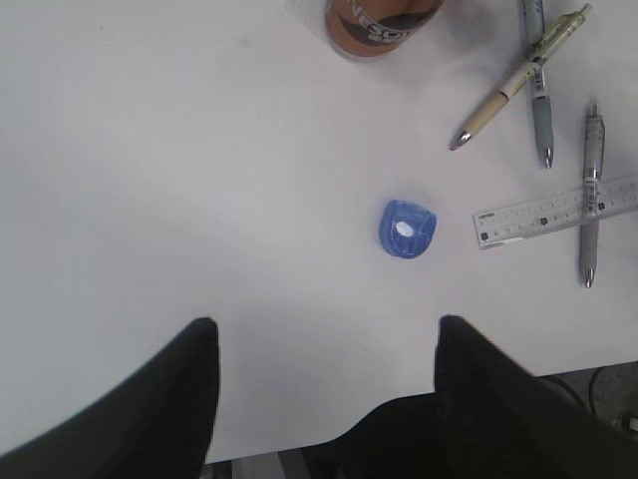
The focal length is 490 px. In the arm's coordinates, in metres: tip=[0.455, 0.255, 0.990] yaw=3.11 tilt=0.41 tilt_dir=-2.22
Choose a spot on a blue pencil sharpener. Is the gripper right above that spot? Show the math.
Blue pencil sharpener: pixel (408, 229)
Where the gripper would land: (243, 256)
Error right in the image ≈ 0.114 m
Error up in the image ≈ 0.020 m
Image right, in the arm's axes = (cos(yaw), sin(yaw)) = (cos(3.11), sin(3.11)) = (-1.000, 0.032)
Image up, in the arm's axes = (-sin(yaw), cos(yaw)) = (-0.032, -1.000)
Move = error right * image right + error up * image up = 0.114 * (-1.000, 0.032) + 0.020 * (-0.032, -1.000) = (-0.115, -0.016) m
Goal = tip + move = (0.455, 0.255) + (-0.115, -0.016) = (0.340, 0.239) m
Length of the move = sqrt((-0.115)^2 + (-0.016)^2) = 0.116 m
Lined up (within 0.02 m)? 0.116 >= 0.02, so no
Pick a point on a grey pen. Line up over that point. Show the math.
Grey pen: pixel (589, 200)
Where the gripper would land: (243, 256)
Error right in the image ≈ 0.275 m
Error up in the image ≈ 0.042 m
Image right, in the arm's axes = (cos(yaw), sin(yaw)) = (cos(3.11), sin(3.11)) = (-1.000, 0.032)
Image up, in the arm's axes = (-sin(yaw), cos(yaw)) = (-0.032, -1.000)
Move = error right * image right + error up * image up = 0.275 * (-1.000, 0.032) + 0.042 * (-0.032, -1.000) = (-0.276, -0.033) m
Goal = tip + move = (0.455, 0.255) + (-0.276, -0.033) = (0.179, 0.222) m
Length of the move = sqrt((-0.276)^2 + (-0.033)^2) = 0.278 m
Already lined up (within 0.02 m)? 0.278 >= 0.02, so no
